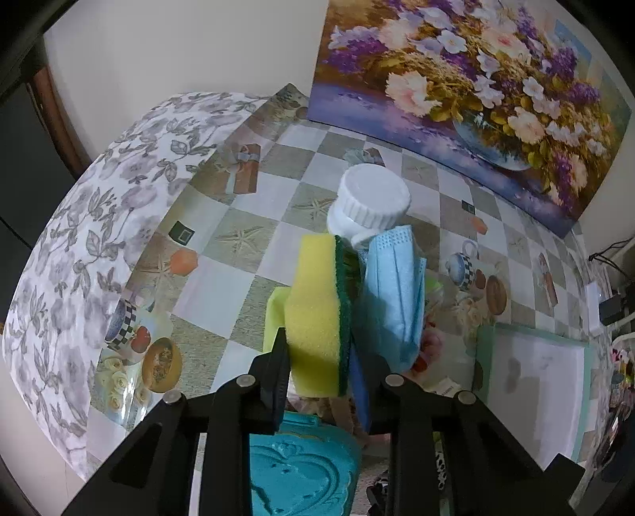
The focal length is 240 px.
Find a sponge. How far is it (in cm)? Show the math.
Pixel: (318, 305)
Endpoints: (284, 315), (350, 315)
Span in the image = 350 - 284 = 66 px
True span ≈ 3.0 cm
Distance = focal length × true span / span in the image = 240 × 3.0 / 66 = 10.9 cm
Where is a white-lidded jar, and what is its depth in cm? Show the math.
Pixel: (373, 196)
Endpoints: (338, 187), (395, 224)
Span in the image = √((395 - 338)² + (224 - 187)²) = 68 px
True span ≈ 4.5 cm
Distance = focal length × true span / span in the image = 240 × 4.5 / 68 = 15.9 cm
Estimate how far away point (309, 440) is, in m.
0.10
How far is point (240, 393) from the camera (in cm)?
7.2
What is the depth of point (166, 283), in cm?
20.6
